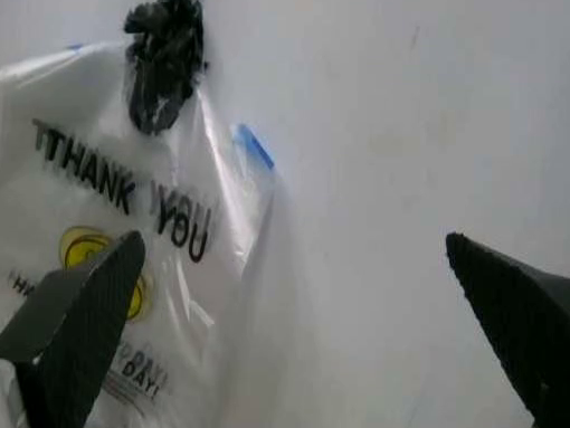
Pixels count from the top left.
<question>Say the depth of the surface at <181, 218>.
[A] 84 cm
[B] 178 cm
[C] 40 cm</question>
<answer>[C] 40 cm</answer>
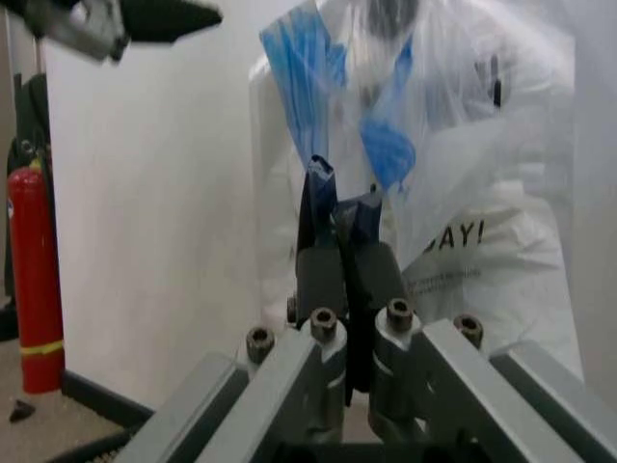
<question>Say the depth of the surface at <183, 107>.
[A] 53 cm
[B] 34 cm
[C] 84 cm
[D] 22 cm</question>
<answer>[A] 53 cm</answer>
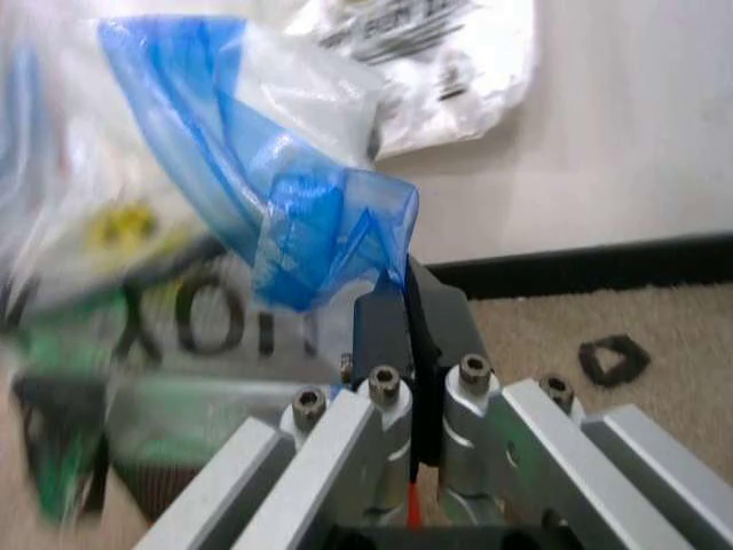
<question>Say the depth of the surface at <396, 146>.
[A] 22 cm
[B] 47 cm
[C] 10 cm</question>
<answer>[B] 47 cm</answer>
